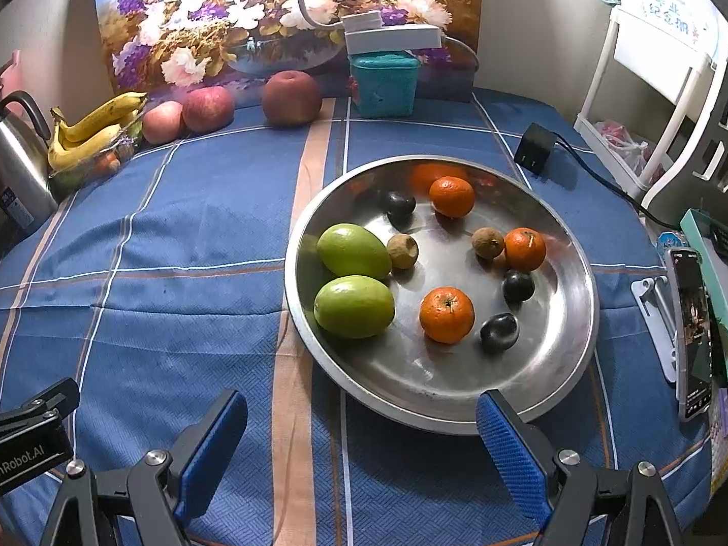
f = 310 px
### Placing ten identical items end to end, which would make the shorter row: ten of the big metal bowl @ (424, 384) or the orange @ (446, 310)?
the orange

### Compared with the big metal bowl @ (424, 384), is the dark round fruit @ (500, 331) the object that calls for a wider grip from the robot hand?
no

